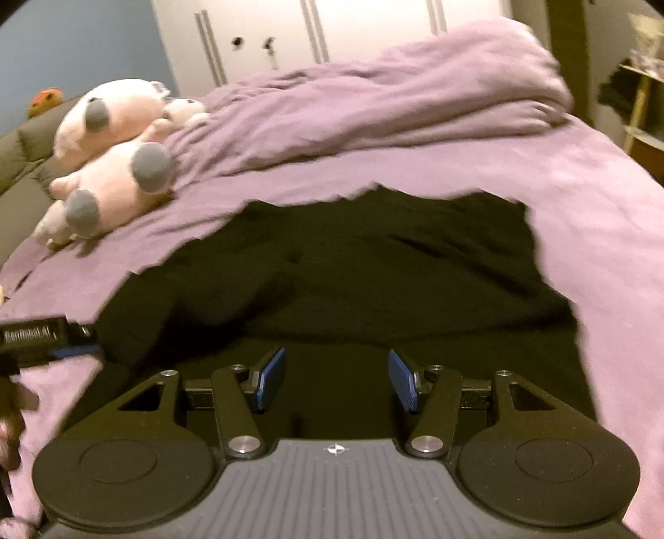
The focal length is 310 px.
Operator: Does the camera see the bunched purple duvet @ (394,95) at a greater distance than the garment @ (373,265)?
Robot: Yes.
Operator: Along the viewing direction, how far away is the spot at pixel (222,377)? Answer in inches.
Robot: 3.4in.
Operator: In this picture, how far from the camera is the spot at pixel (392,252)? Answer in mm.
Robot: 281mm.
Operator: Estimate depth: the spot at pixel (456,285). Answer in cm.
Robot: 23.4cm.
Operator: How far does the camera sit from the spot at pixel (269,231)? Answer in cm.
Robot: 36.0cm.
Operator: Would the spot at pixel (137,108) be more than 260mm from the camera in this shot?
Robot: Yes.
